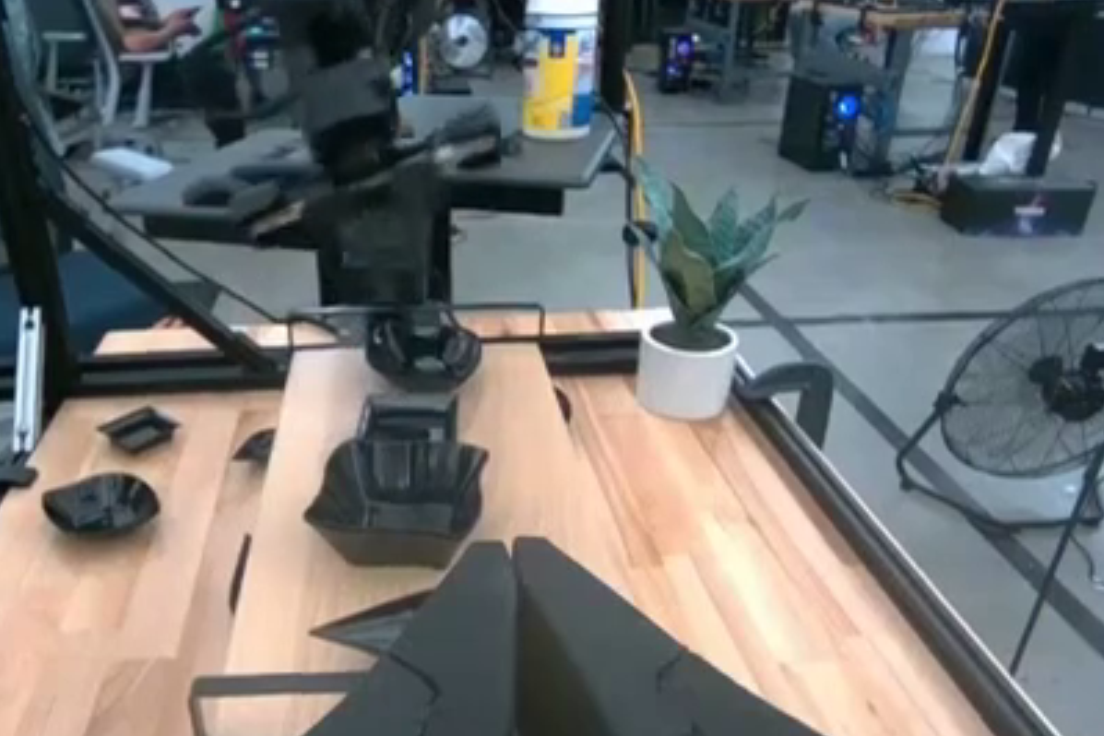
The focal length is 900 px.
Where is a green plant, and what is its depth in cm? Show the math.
Position in the image: (706, 255)
Edges: (676, 347), (714, 205)
Apparent size = √((714 − 676)² + (347 − 205)²) = 147 px
True size ≈ 14.5 cm
Distance from the camera = focal length × true size / apparent size = 900 × 14.5 / 147 = 88.8 cm
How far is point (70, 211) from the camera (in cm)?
88.1
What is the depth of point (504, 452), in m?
0.57
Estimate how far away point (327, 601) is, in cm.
45.0
